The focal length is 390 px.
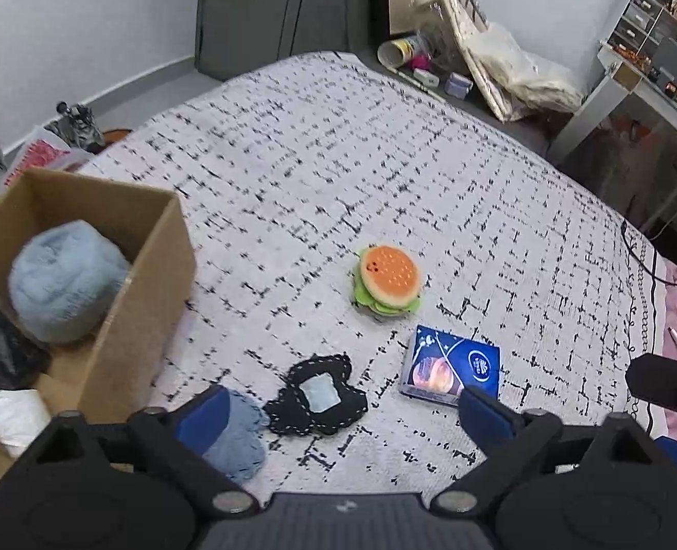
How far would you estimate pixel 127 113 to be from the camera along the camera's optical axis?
1.153 meters

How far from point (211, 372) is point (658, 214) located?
0.993 metres

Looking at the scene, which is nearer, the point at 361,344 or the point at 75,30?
the point at 361,344

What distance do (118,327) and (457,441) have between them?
0.740 ft

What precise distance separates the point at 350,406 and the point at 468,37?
732 millimetres

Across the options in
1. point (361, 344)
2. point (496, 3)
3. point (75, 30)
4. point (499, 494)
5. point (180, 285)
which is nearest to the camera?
point (499, 494)

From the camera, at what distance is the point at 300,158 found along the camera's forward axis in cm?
40.7

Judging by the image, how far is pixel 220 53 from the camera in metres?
1.315

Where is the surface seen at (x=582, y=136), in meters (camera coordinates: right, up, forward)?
(0.456, 0.271, 0.585)

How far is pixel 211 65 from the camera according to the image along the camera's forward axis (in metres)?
1.380

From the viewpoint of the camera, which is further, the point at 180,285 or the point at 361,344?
the point at 361,344

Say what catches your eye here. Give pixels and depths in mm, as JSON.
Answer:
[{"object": "patterned bedspread", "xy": [349, 160], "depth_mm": 419}, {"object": "cardboard box", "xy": [138, 315], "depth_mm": 194}, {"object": "fluffy blue ball", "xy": [66, 282], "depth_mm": 196}, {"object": "blue tissue pack", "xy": [449, 367], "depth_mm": 256}, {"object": "plush burger", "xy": [389, 279], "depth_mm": 288}]

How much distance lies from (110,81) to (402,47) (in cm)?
106.1

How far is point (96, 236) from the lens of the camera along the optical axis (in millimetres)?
227

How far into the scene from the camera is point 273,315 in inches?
11.16

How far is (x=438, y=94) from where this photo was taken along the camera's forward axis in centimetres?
67.5

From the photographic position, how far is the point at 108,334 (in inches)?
6.41

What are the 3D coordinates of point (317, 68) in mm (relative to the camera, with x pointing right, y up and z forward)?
(-34, 334, 555)
